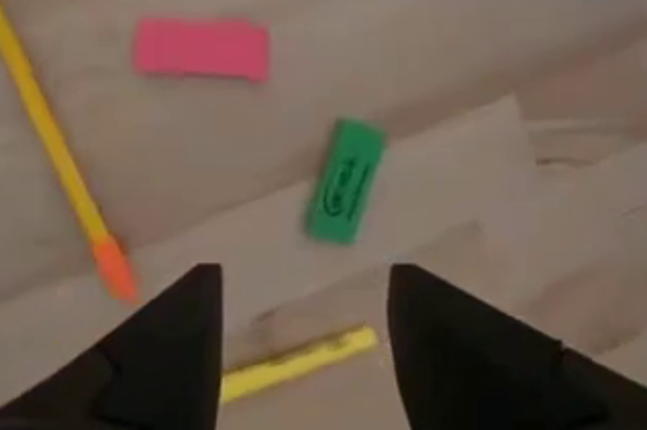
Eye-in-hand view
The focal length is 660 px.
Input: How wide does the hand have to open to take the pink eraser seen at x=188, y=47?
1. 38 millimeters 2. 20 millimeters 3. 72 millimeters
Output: 2.
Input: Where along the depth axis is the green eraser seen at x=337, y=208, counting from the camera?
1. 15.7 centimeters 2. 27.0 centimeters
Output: 2.
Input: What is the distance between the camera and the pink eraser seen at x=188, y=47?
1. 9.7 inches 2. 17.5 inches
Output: 1.
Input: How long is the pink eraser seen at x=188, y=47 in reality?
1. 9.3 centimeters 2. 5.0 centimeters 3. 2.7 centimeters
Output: 2.
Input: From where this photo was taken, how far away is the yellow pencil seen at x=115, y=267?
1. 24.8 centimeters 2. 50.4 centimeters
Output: 1.
